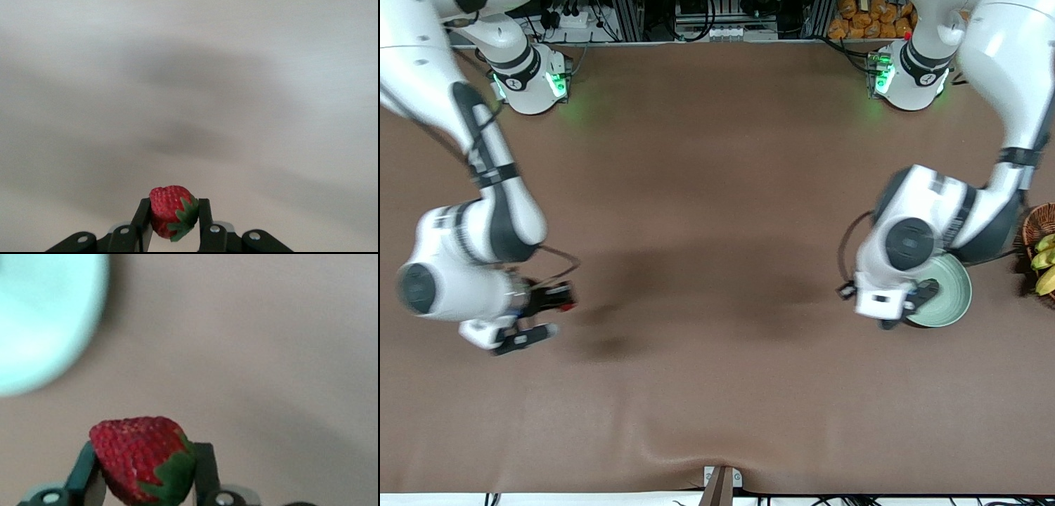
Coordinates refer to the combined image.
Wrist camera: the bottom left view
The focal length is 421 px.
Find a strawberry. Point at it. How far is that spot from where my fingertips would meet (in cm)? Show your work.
Where the fingertips would meet: pixel (148, 482), depth ≈ 16.4 cm
Strawberry: pixel (140, 458), depth ≈ 12.9 cm
Forward = object depth - fingertip depth = 12.9 - 16.4 = -3.5 cm
Right of the fingertips ≈ 0.0 cm
Down from the fingertips ≈ -2.1 cm
Distance = sqrt(forward^2 + right^2 + down^2) = sqrt((-3.5)^2 + 0.0^2 + (-2.1)^2) = 4.1 cm
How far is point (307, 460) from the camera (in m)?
0.291
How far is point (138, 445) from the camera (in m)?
0.131
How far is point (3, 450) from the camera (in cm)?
33.8
